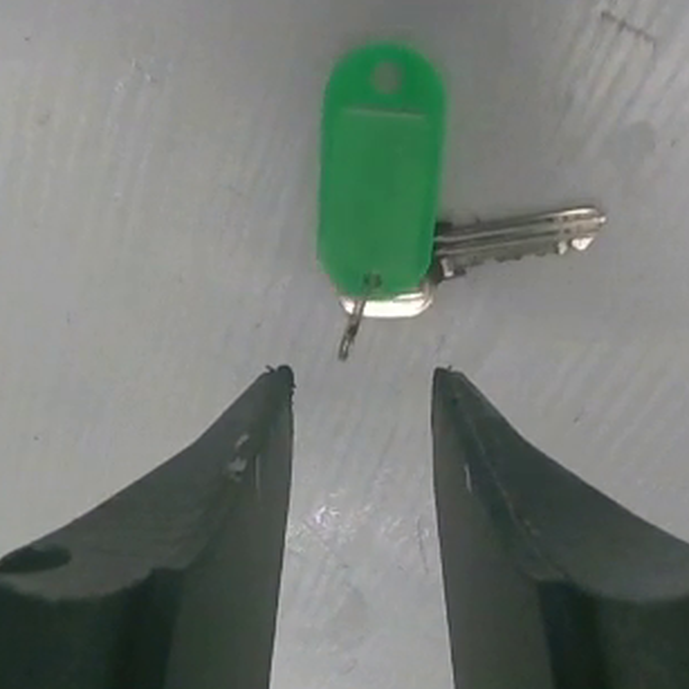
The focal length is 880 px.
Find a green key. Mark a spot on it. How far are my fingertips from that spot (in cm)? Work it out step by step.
Where the fingertips would meet: pixel (360, 389), depth ~ 14.9 cm
Green key: pixel (382, 117), depth ~ 15.9 cm
Ahead = object depth - fingertip depth = 15.9 - 14.9 = 1.0 cm
Right of the fingertips ~ 0.4 cm
Down from the fingertips ~ -4.8 cm
Straight-line distance = sqrt(ahead**2 + right**2 + down**2) = sqrt(1.0**2 + 0.4**2 + (-4.8)**2) = 4.9 cm
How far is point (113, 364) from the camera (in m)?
0.19
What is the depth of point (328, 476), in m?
0.20
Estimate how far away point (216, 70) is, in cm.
16.2
